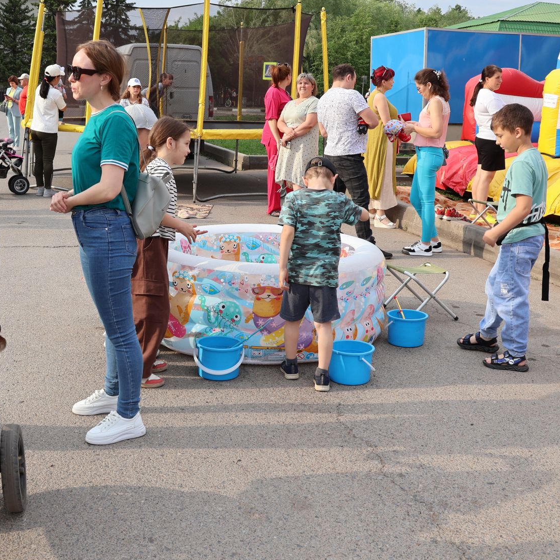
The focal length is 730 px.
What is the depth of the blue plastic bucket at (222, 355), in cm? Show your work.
Edges: (194, 358), (242, 358)
Physical size ~ 30.8 cm
Apparent size = 242 - 194 = 48 px
Depth = focal length * physical size / apparent size = 730 * 30.8 / 48 = 468.4 cm
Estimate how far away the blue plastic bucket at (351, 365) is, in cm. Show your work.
Edges: (329, 368), (373, 368)
Physical size ~ 28.4 cm
Apparent size = 373 - 329 = 44 px
Depth = focal length * physical size / apparent size = 730 * 28.4 / 44 = 471.2 cm
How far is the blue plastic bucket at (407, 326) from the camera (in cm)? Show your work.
Edges: (387, 327), (425, 327)
Physical size ~ 27.6 cm
Apparent size = 425 - 387 = 38 px
Depth = focal length * physical size / apparent size = 730 * 27.6 / 38 = 530.2 cm
